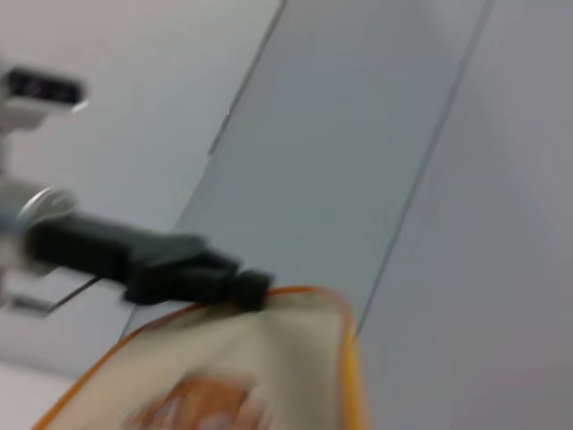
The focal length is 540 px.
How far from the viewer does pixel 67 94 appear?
39.1 cm

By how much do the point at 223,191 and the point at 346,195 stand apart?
245 millimetres

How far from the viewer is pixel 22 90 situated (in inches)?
14.73

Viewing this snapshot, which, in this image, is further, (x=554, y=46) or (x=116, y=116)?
(x=116, y=116)

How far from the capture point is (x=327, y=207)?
0.76 meters

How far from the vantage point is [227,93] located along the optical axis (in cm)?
95.9

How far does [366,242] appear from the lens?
2.324ft

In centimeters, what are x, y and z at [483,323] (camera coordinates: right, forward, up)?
(20.6, 58.9, -11.6)

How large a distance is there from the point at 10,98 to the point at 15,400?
1.564 feet

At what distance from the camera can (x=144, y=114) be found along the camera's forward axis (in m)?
0.86

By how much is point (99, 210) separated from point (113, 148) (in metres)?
0.10

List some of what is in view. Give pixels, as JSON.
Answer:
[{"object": "bag", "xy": [224, 375]}]

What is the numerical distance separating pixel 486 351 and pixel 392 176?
0.25 metres

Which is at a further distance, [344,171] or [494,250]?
[344,171]

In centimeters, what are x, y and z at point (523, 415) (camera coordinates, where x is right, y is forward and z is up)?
(22.6, 53.7, -19.5)

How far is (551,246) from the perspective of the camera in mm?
568

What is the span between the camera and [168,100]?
881 millimetres

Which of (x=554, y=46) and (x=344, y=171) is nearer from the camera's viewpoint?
(x=554, y=46)
